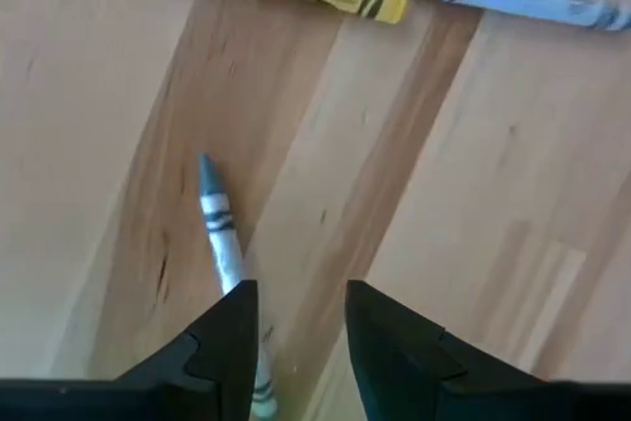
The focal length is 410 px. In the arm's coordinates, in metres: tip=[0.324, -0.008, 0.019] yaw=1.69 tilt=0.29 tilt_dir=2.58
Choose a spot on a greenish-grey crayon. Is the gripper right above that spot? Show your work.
Greenish-grey crayon: at (221, 236)
Where the gripper would land: (282, 274)
Error right in the image ≈ -0.021 m
Error up in the image ≈ 0.015 m
Image right, in the arm's axes = (cos(yaw), sin(yaw)) = (cos(1.69), sin(1.69)) = (-0.119, 0.993)
Image up, in the arm's axes = (-sin(yaw), cos(yaw)) = (-0.993, -0.119)
Move = error right × image right + error up × image up = -0.021 × (-0.119, 0.993) + 0.015 × (-0.993, -0.119) = (-0.012, -0.023) m
Target = tip + move = (0.324, -0.008) + (-0.012, -0.023) = (0.312, -0.031) m
Length of the move = √((-0.012)² + (-0.023)²) = 0.026 m
Lined up (within 0.02 m)? 0.026 ≥ 0.02, so no
